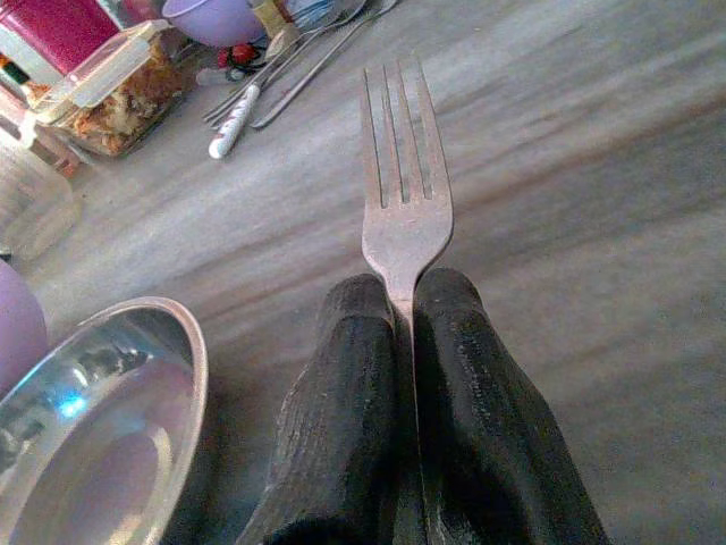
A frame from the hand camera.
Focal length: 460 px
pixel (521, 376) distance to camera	6.6 centimeters.
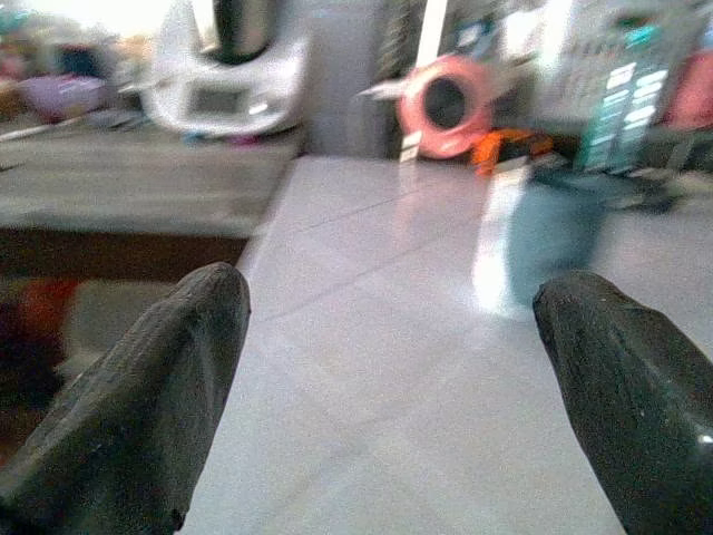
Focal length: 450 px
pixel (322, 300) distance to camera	32.0 centimeters.
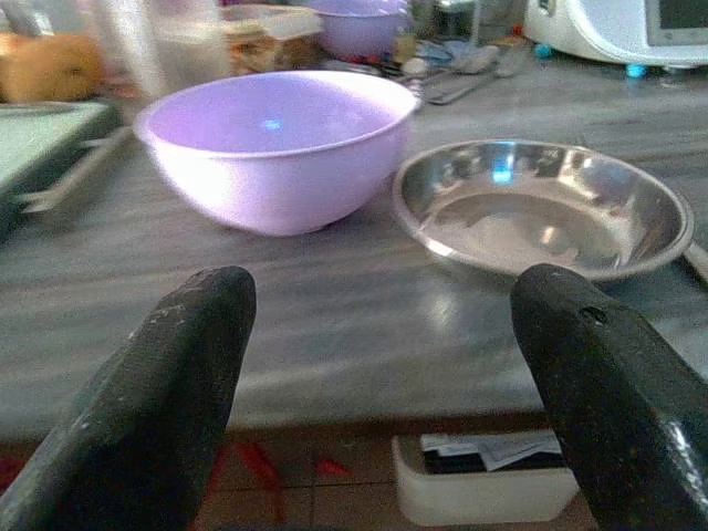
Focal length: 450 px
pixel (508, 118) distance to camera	38.5 centimeters.
